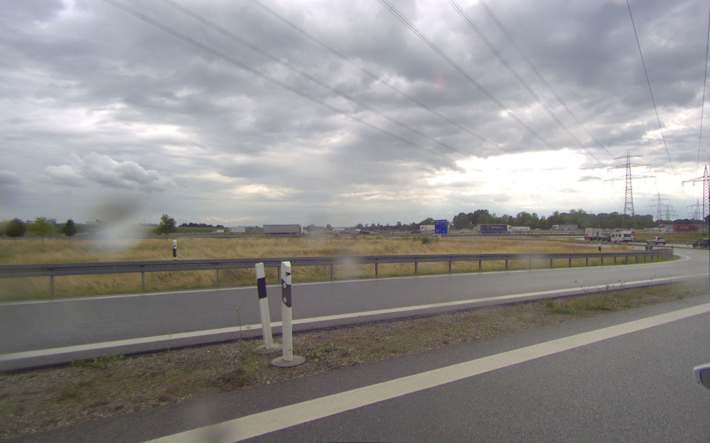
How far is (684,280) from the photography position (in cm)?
1132

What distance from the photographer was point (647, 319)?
19.6 ft

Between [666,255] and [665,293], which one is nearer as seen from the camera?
[665,293]

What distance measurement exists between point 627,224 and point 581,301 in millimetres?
81866

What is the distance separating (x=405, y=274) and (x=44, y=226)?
77.9m

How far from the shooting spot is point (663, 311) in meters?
6.50

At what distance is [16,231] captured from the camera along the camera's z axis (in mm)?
79224

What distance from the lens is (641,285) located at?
34.5 ft

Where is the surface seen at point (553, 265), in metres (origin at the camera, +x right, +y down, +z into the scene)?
(9.99, 2.04, 18.63)

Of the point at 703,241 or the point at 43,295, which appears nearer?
the point at 43,295

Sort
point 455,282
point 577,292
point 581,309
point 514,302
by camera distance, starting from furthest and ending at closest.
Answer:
point 455,282 > point 577,292 > point 514,302 > point 581,309

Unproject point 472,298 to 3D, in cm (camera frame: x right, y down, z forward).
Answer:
(252, 157, 799)

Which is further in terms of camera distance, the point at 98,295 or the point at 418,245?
the point at 418,245

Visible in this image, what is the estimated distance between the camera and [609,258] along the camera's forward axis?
25.8m

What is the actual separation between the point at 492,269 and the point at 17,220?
337ft

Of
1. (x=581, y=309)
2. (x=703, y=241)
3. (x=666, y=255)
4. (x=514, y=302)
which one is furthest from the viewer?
(x=703, y=241)

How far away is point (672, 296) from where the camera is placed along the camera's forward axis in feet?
26.0

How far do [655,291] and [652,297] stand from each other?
1346 mm

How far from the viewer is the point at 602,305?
7.27 meters

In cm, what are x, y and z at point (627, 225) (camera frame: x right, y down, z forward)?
(5399, 29, 7276)

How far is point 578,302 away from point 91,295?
1090 cm

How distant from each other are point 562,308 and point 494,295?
1555mm

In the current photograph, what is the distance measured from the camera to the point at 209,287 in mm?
10142
